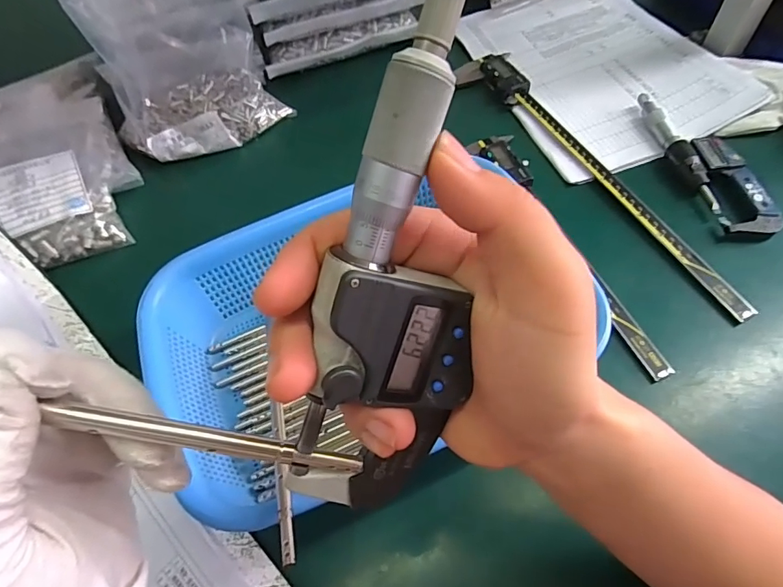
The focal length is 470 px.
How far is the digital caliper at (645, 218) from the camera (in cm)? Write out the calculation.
Edge pixels: (464, 64), (757, 312)
True size ≈ 36.5 cm
Size in the image = √((757 − 464)² + (312 − 64)²) = 384 px
Depth = focal length × true size / size in the image = 470 × 36.5 / 384 = 44.7 cm
